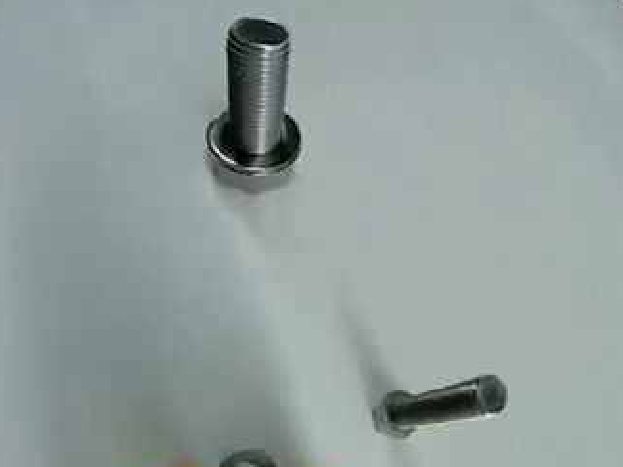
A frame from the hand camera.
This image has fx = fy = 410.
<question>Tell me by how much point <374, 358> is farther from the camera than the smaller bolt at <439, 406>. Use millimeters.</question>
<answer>Approximately 43 mm</answer>
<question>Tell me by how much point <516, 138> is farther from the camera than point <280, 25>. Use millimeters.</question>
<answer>Approximately 97 mm</answer>
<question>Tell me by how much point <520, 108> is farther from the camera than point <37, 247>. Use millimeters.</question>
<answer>Approximately 92 mm</answer>
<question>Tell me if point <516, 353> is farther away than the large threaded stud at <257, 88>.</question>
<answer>Yes</answer>
